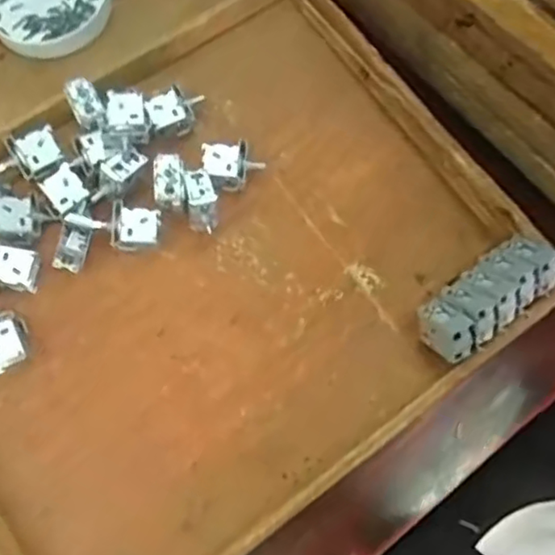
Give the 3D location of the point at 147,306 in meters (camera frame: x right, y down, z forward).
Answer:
(-0.110, 0.025, 0.503)

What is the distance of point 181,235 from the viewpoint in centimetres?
53.0

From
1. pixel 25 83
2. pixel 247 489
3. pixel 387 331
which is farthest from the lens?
pixel 25 83

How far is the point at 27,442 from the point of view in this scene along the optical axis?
0.466m

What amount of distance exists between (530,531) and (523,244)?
0.768 ft

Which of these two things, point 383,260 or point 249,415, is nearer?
point 249,415

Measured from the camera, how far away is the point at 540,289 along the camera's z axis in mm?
510

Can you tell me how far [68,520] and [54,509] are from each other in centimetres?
1.4

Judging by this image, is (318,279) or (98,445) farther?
(318,279)

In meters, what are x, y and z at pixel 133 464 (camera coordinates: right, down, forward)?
(-0.117, 0.152, 0.480)

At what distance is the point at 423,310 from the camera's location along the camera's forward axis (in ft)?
1.674

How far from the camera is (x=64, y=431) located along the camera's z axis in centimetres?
47.4

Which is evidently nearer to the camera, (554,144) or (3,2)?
(554,144)

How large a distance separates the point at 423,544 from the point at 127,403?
250 mm

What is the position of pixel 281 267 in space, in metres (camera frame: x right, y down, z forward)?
(0.003, -0.008, 0.534)

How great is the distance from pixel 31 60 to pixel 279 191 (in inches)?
11.06

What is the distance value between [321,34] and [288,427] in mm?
380

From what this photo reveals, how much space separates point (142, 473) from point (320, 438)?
0.148m

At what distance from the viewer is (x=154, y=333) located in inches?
19.53

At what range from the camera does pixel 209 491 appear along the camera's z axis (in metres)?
0.479

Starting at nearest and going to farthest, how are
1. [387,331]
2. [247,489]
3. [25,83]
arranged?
[247,489], [387,331], [25,83]

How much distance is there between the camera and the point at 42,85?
57.9 cm

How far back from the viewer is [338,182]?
1.873 feet
